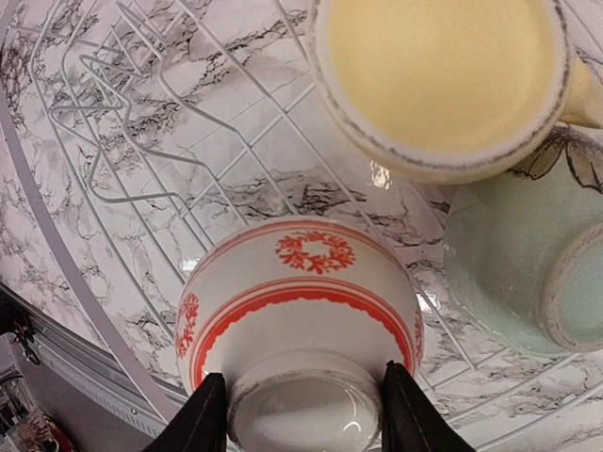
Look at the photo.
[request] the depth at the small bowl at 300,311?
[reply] Looks like 9.4 centimetres.
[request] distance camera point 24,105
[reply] Close to 31.8 centimetres.
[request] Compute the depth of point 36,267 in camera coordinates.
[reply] I'd estimate 38.0 centimetres.
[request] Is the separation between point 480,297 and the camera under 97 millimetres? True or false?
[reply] false
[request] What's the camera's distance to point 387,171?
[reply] It's about 18.3 centimetres away.
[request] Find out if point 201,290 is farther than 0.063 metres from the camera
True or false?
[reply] true
